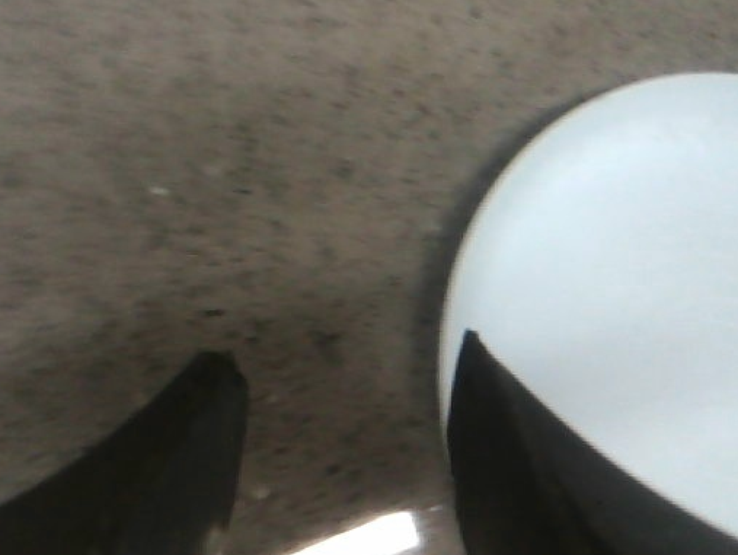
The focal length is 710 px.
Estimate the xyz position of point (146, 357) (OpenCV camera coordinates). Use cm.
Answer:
(-5.8, 2.1, 18.5)

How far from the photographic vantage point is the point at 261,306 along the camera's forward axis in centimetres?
19.3

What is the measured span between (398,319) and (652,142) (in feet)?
0.299

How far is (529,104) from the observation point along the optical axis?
21.5 centimetres

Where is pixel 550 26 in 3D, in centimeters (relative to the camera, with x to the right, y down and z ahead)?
(5.6, -7.8, 22.0)

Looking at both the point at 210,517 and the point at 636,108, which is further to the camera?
the point at 636,108

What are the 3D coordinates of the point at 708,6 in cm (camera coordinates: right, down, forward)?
(11.0, -8.8, 23.3)

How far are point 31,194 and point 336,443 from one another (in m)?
0.104

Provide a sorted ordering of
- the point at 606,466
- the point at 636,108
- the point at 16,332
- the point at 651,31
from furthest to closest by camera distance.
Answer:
the point at 651,31 > the point at 636,108 > the point at 16,332 > the point at 606,466

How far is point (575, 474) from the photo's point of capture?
83mm

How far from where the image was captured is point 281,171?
0.653 ft

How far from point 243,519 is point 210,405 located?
0.095 metres

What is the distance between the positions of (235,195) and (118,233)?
32mm

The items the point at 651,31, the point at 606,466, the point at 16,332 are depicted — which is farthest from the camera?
the point at 651,31

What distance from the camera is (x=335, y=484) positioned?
19.0cm

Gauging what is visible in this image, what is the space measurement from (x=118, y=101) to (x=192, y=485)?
0.132 m

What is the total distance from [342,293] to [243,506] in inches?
2.38

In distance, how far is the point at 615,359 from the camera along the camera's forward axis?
208mm

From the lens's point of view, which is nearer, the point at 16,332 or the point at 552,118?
the point at 16,332

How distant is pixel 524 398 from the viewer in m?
0.102

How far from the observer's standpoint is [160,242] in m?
0.190

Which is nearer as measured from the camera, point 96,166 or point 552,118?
point 96,166

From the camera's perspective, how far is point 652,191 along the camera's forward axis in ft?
0.699
